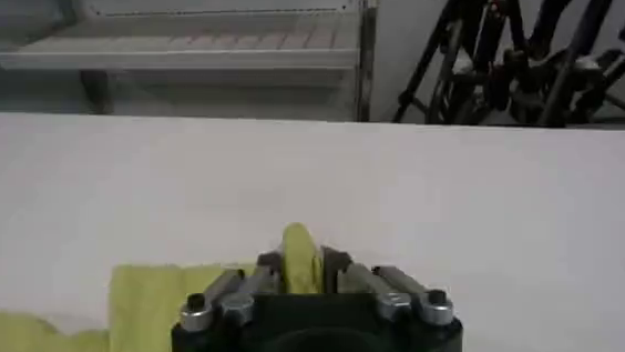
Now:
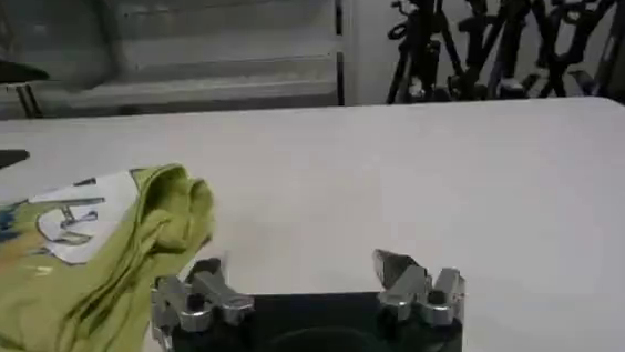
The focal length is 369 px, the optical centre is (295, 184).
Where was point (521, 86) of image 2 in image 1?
[597, 65]
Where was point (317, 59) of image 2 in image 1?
[328, 13]
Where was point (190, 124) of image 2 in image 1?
[129, 145]
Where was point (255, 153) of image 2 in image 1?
[236, 254]
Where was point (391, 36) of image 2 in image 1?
out of view
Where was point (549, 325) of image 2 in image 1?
out of view
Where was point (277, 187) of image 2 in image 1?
out of view
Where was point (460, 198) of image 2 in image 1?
out of view
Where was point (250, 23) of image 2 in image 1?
out of view
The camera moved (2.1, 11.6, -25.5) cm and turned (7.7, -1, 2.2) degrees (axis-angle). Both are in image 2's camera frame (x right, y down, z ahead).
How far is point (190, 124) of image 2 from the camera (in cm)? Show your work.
Match in image 1: (129, 145)
Lens distortion: small
Corrected for the turn = (129, 145) rotated by (-7.7, 1, -2.2) degrees = (137, 201)
Parallax in y = 201 - 124 = 77 px
Pixels from centre = 201 - 184 = 17 px
Depth = (focal length * move down - pixels from centre * move ahead) / parallax = (369 * 11.6 - 17 * (-25.5)) / 77 = (4280.4 - (-433.5)) / 77 = 4713.9 / 77 = 61.2 cm
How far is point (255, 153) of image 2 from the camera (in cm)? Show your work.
Match in image 1: (236, 254)
Lens distortion: small
Corrected for the turn = (236, 254) rotated by (-7.7, 1, -2.2) degrees = (244, 309)
Parallax in y = 309 - 153 = 156 px
Pixels from centre = 309 - 184 = 125 px
Depth = (focal length * move down - pixels from centre * move ahead) / parallax = (369 * 11.6 - 125 * (-25.5)) / 156 = (4280.4 - (-3187.5)) / 156 = 7467.9 / 156 = 47.9 cm
